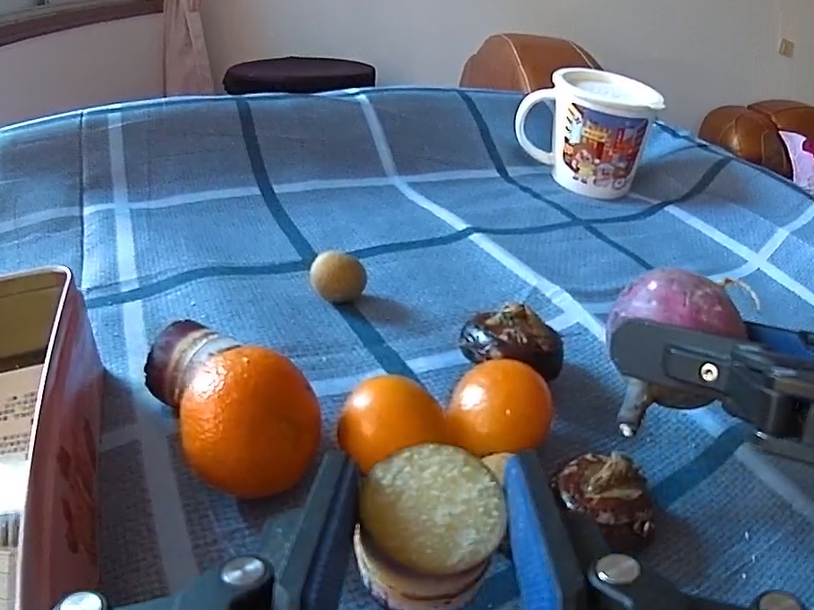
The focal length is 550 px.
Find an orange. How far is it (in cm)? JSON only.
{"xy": [249, 412], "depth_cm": 15.0}
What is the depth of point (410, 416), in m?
0.171
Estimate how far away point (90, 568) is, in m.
0.127
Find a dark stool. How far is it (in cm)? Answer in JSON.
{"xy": [299, 76], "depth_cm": 182.5}
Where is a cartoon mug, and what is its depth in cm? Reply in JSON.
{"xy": [607, 113], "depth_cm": 40.1}
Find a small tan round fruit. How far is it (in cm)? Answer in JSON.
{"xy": [338, 279], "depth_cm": 26.3}
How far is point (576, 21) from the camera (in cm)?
214.6
